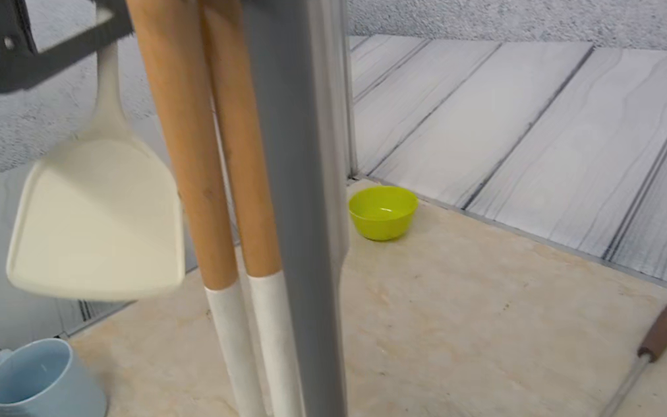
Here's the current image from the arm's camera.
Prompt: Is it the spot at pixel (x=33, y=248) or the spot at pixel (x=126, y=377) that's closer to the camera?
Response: The spot at pixel (x=33, y=248), it seems.

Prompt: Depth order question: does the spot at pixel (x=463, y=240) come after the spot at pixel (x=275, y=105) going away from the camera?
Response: yes

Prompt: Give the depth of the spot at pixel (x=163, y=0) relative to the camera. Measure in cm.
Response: Somewhere near 12.7 cm.

